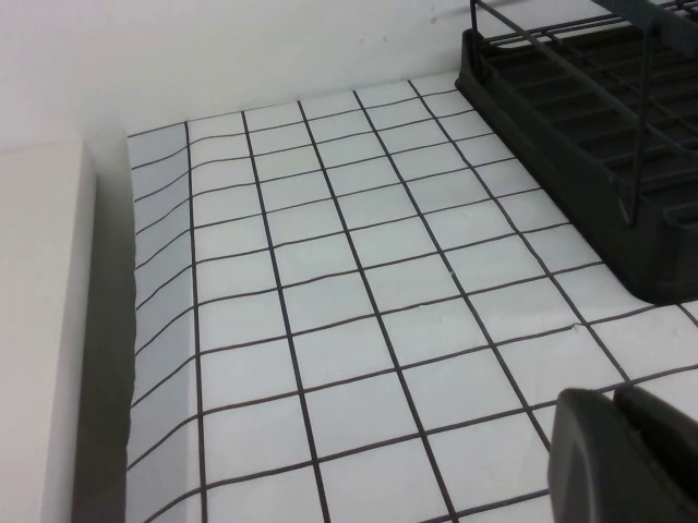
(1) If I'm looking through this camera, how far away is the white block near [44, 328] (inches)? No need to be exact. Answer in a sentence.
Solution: Measured from the camera, the white block near [44, 328] is 15in away.
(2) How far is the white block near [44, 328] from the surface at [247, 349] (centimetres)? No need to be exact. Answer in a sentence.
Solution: The distance from the white block near [44, 328] to the surface at [247, 349] is 12cm.
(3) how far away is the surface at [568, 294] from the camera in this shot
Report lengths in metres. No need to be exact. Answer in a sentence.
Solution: Along the camera's viewing axis, the surface at [568, 294] is 0.36m out.
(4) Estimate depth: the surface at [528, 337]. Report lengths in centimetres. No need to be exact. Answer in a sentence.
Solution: The surface at [528, 337] sits 34cm from the camera.
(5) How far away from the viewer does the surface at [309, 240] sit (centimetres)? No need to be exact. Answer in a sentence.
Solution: The camera sees the surface at [309, 240] at a depth of 41cm.
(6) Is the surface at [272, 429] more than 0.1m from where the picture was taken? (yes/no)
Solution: yes
